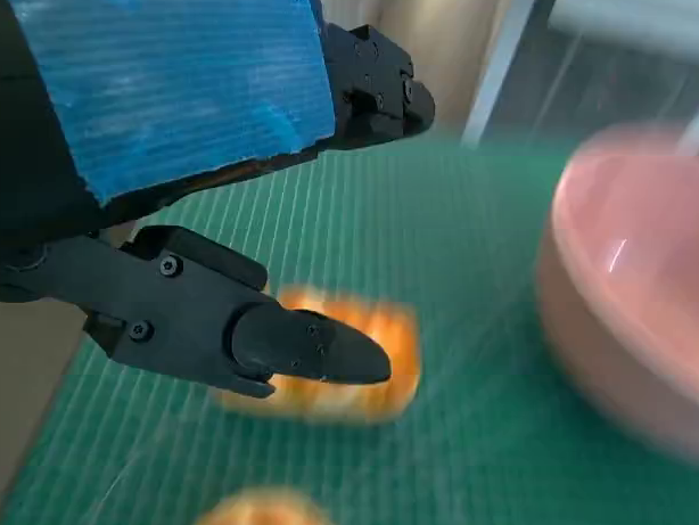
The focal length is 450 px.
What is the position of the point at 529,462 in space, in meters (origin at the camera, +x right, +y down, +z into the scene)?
(0.097, 0.108, 0.238)

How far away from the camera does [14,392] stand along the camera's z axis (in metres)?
0.23

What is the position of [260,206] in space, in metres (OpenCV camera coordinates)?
(-0.067, -0.042, 0.334)

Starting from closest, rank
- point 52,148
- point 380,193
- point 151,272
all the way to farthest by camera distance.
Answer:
point 52,148 → point 151,272 → point 380,193

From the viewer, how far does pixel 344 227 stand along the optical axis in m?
0.33

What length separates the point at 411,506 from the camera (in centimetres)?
21.8

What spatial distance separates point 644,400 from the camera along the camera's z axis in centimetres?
19.1

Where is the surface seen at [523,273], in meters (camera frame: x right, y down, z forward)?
(0.126, 0.008, 0.323)

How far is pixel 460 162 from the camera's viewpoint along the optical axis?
39.7 cm

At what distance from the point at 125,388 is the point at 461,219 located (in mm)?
259

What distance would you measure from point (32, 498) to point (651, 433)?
28.8 centimetres

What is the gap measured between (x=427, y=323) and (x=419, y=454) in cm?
8.3

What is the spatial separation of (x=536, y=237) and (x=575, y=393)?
0.13 meters

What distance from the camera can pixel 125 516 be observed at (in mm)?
200

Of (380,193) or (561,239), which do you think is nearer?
(561,239)

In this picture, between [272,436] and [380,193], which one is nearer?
[272,436]

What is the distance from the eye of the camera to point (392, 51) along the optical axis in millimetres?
110

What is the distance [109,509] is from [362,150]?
1.013 ft

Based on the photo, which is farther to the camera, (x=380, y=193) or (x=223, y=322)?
(x=380, y=193)

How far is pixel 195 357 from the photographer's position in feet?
0.29

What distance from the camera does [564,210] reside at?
0.23m

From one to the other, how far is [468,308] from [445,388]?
0.06 meters

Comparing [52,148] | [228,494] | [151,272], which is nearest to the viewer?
[52,148]
